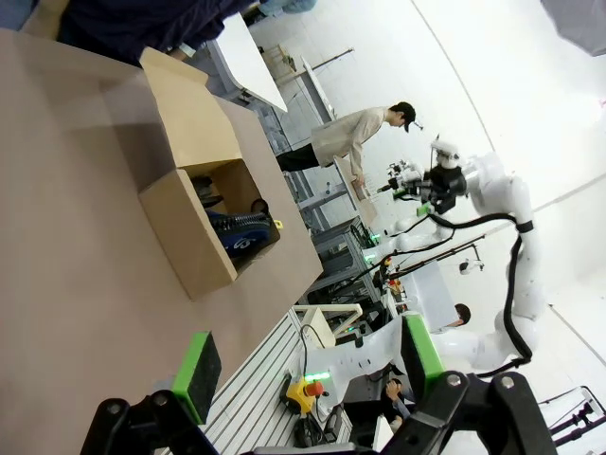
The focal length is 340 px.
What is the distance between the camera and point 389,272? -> I'd estimate 293.7 centimeters.
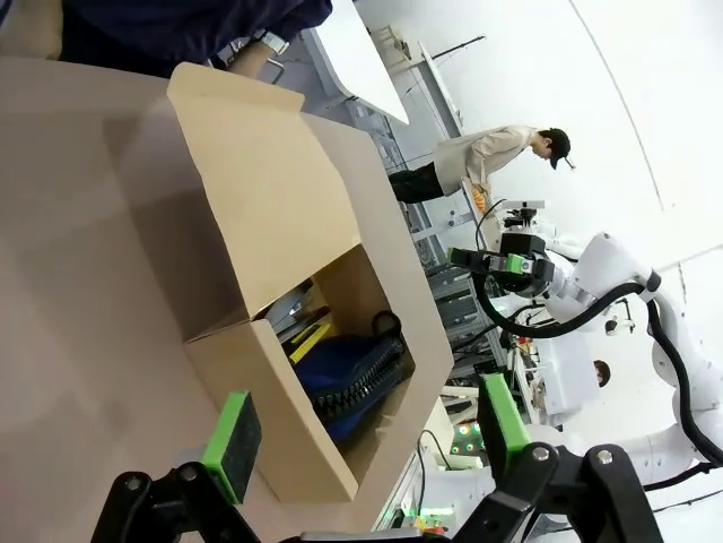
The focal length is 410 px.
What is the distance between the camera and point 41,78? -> I'd estimate 24.0 centimeters.
